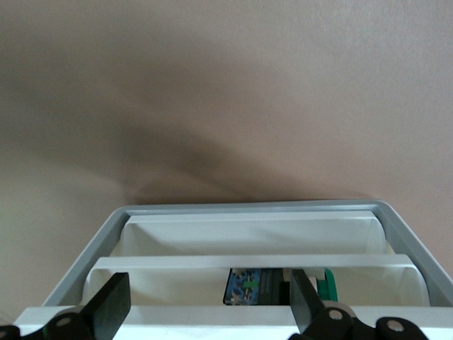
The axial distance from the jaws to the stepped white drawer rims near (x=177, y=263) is 5.0 centimetres.
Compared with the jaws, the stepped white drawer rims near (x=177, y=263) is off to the left.
